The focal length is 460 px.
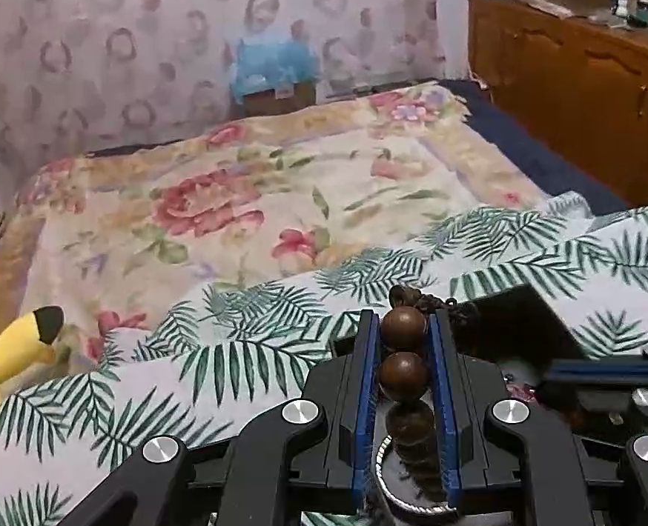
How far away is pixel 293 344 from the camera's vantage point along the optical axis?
32.3cm

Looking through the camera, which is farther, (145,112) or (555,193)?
(145,112)

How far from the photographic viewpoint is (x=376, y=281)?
72.3cm

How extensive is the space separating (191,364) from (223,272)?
20.99 inches

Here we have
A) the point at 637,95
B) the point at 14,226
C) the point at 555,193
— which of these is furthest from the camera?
the point at 637,95

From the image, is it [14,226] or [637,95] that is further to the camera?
[637,95]

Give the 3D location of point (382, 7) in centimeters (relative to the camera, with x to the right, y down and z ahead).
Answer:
(22.8, -113.9, 179.7)

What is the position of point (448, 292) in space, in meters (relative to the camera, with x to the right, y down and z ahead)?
(0.094, 0.023, 0.339)

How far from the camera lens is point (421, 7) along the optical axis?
1821 mm

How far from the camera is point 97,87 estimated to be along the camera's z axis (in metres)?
1.717

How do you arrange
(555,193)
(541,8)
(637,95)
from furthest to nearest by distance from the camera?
(541,8)
(637,95)
(555,193)

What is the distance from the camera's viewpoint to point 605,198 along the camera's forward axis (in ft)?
2.802

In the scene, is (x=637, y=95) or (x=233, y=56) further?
(x=233, y=56)

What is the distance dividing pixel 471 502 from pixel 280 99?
183.5cm

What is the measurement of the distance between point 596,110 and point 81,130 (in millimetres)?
2131

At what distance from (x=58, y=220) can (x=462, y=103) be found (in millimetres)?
1194

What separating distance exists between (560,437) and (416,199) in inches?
35.53

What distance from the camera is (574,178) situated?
3.063 feet

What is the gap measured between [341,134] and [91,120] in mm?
1277

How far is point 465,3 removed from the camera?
6.169ft

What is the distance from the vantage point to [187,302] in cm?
67.9

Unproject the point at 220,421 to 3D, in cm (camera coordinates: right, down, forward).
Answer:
(-7.0, 10.4, 28.2)

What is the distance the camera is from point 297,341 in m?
0.325
